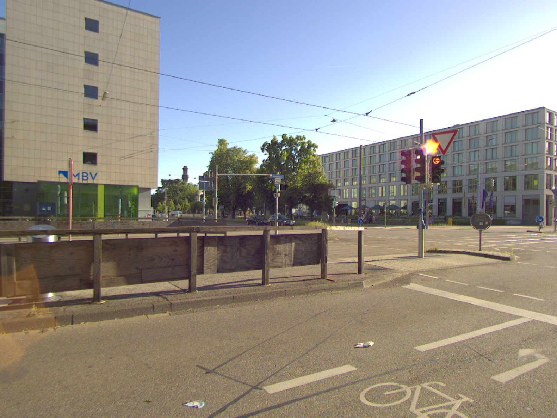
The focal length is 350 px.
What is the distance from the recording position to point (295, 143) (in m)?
67.2

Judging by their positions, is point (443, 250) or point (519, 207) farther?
point (519, 207)

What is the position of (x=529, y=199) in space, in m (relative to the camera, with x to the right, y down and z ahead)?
(54.40, -1.96, 77.86)

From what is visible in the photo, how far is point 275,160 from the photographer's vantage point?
2571 inches

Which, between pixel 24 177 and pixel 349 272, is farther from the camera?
pixel 24 177

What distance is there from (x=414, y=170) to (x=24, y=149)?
115 feet

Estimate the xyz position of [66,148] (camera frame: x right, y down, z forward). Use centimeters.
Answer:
(-2118, -577, 3381)

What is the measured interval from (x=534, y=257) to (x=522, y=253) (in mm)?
1258

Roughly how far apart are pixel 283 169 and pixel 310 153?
6.78 m

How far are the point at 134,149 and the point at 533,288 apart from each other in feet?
123

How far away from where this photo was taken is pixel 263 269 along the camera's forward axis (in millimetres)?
7941

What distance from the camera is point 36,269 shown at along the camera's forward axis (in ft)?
15.0

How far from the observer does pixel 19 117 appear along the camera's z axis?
31719mm

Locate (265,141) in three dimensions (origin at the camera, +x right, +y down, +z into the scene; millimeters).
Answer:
(-2647, -12555, 67069)

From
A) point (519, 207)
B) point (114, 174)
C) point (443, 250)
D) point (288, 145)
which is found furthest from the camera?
point (519, 207)

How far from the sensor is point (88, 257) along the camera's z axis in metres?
4.89

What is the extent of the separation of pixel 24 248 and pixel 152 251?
168 cm

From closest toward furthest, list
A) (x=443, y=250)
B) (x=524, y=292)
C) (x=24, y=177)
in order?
(x=524, y=292) → (x=443, y=250) → (x=24, y=177)

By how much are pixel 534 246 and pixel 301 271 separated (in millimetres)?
13372

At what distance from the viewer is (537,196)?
7240 centimetres

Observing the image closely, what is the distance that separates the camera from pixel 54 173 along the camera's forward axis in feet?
109

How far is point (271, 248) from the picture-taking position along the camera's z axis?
662cm

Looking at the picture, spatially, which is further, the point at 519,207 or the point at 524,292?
the point at 519,207
